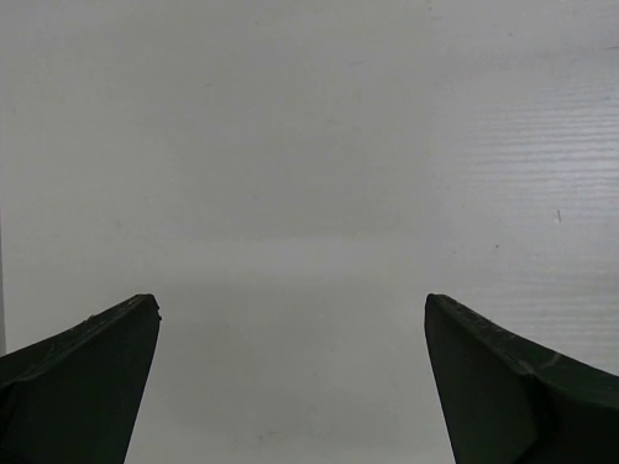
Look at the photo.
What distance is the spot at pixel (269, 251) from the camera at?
11.5 in
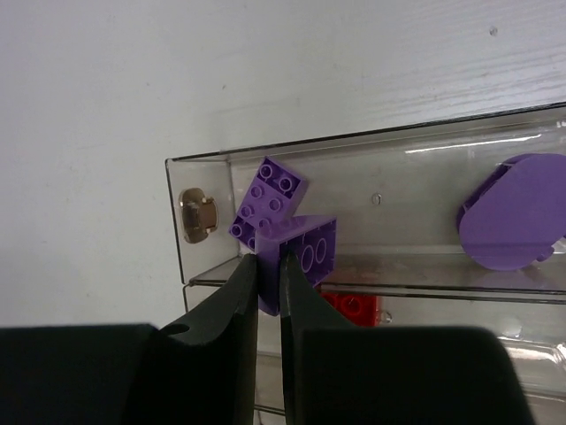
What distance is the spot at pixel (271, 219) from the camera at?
9.3 in
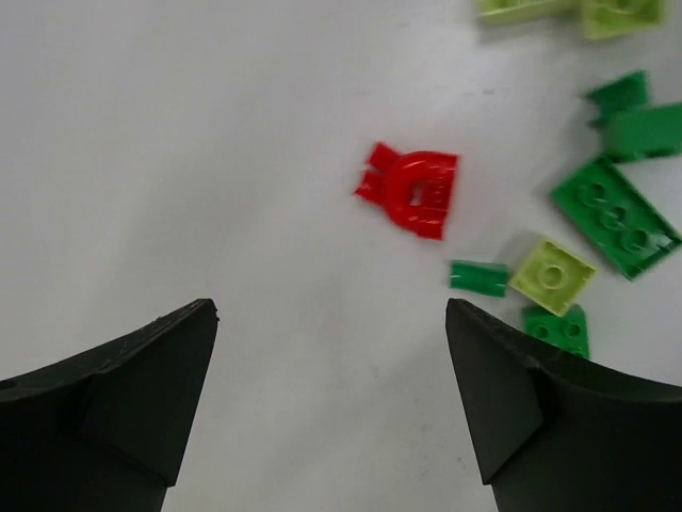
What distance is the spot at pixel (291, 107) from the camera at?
10.4 in
